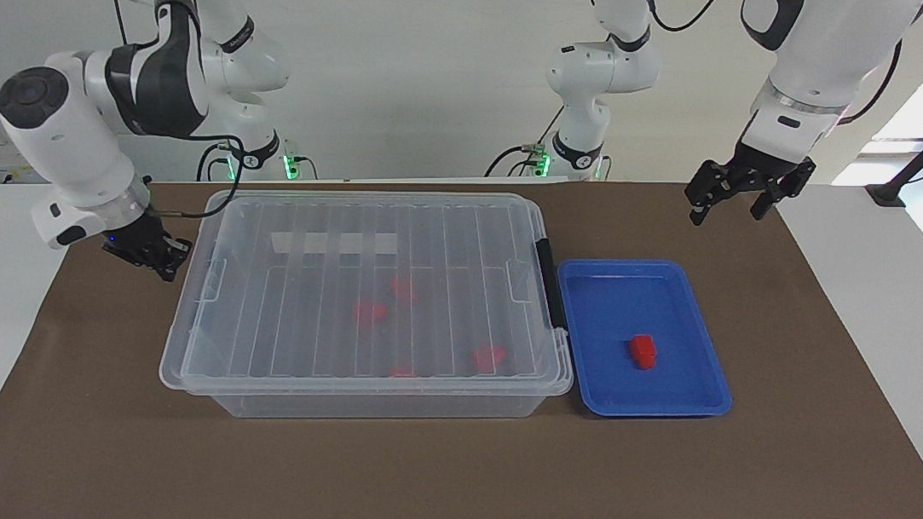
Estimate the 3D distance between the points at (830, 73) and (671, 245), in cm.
64.6
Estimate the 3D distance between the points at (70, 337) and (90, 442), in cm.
22.7
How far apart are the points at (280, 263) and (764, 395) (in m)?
0.895
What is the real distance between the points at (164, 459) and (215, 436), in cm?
8.4
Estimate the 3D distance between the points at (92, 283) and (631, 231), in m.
1.146
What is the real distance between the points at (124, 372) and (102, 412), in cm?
7.7
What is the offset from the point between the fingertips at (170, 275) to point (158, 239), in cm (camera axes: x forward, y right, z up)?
-10.8, 3.6, 4.7
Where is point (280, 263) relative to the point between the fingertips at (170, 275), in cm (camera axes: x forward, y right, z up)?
5.8, 15.8, 2.1
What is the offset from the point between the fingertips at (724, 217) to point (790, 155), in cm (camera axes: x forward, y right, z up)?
-19.3, -4.3, 4.2
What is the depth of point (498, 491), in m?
0.844
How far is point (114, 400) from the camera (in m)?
0.920
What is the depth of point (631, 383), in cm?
95.1
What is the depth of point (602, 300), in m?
1.056
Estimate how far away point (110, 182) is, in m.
0.593
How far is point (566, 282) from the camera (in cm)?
106.0
